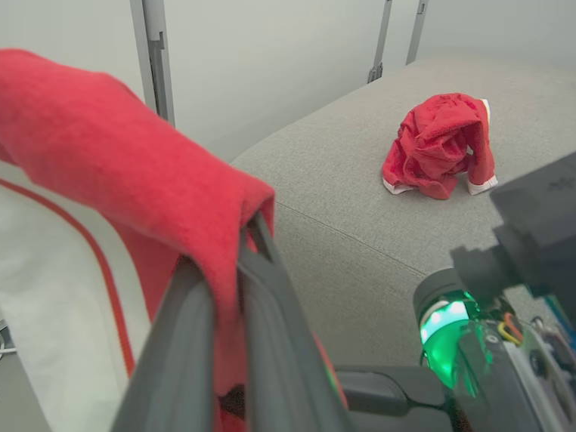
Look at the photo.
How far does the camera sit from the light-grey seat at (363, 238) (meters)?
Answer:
0.449 meters
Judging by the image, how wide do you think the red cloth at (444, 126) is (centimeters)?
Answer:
12.3 centimeters
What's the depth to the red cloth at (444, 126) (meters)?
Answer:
0.426 meters
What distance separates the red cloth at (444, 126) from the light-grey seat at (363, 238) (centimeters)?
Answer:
16.1 centimeters
